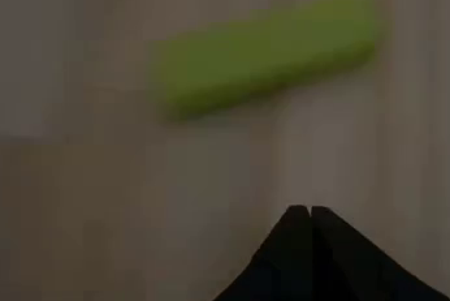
The lime-green block is at a depth of 5.3 inches.
Along its longest axis, the lime-green block measures 3.0 inches.
The true width of the lime-green block is 1.0 inches.
